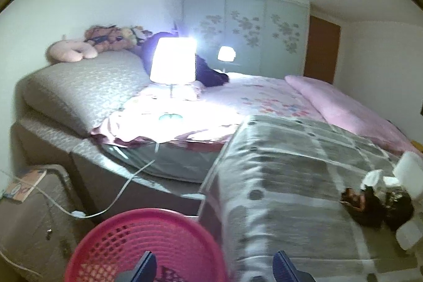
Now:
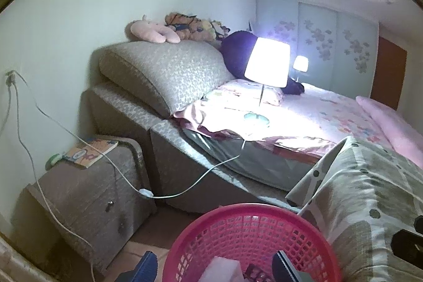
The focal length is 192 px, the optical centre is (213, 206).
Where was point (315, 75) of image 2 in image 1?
[243, 63]
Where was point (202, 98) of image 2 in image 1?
[119, 109]
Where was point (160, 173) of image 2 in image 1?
[89, 192]
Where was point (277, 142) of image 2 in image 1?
[189, 137]
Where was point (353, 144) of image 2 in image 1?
[250, 123]
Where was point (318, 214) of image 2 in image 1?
[215, 204]
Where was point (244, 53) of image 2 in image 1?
hidden
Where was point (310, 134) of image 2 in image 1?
[225, 123]
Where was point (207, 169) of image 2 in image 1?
[127, 179]
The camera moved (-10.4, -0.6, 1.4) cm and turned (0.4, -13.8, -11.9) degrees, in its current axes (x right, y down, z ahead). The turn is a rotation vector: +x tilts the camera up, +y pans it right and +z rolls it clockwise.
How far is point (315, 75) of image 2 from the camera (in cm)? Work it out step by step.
Match in image 1: (243, 63)
Lens distortion: too large to triangulate
Depth: about 240.8 cm
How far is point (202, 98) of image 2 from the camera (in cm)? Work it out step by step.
Match in image 1: (119, 109)
Lens distortion: too large to triangulate
Depth: about 84.3 cm
